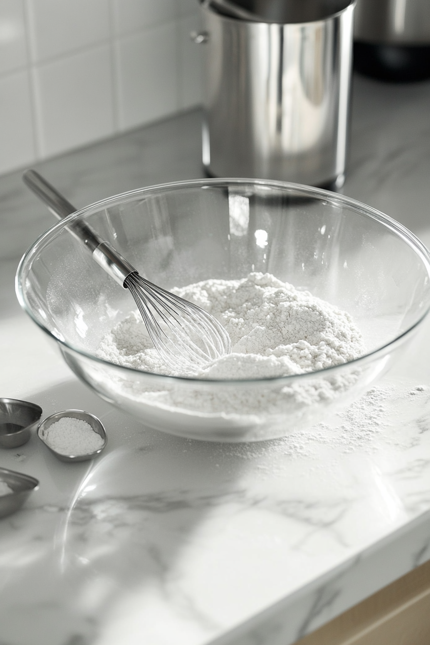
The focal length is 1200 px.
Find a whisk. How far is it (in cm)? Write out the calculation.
Location: (152, 301)
Opposite edges: (24, 173), (212, 359)
Apparent span = √((212 − 24)² + (359 − 173)²) = 264 px
True span ≈ 20.6 cm
Depth = focal length × true span ÷ apparent span = 1200 × 20.6 ÷ 264 = 93.6 cm
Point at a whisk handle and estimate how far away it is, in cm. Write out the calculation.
Location: (79, 228)
Opposite edges: (25, 172), (125, 288)
Apparent span = √((125 − 25)² + (288 − 172)²) = 153 px
True span ≈ 12.0 cm
Depth = focal length × true span ÷ apparent span = 1200 × 12.0 ÷ 153 = 94.1 cm
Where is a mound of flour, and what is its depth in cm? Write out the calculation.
Location: (251, 331)
Opposite edges: (102, 339), (356, 327)
Apparent span = √((356 − 102)² + (339 − 327)²) = 254 px
True span ≈ 19.3 cm
Depth = focal length × true span ÷ apparent span = 1200 × 19.3 ÷ 254 = 91.2 cm
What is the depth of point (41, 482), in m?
0.854
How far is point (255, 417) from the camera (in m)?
0.812
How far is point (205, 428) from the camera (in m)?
0.828
